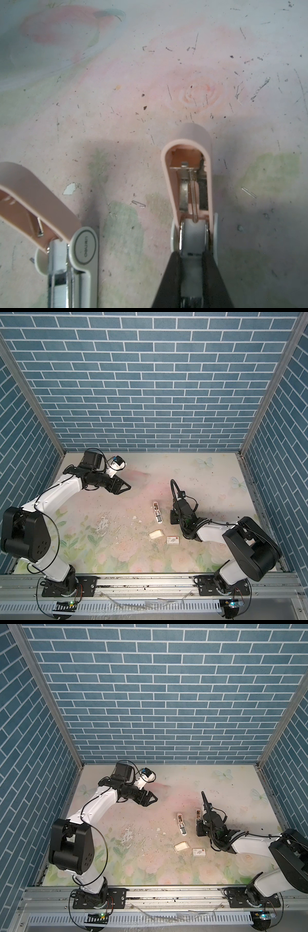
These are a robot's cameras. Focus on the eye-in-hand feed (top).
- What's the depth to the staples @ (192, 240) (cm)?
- about 9.5 cm
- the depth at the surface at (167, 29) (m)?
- about 0.207 m
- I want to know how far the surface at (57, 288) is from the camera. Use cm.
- about 12.4 cm
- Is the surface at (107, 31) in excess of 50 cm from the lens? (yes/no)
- no
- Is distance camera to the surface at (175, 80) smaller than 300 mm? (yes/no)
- yes
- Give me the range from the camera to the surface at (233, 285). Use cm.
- about 9.8 cm
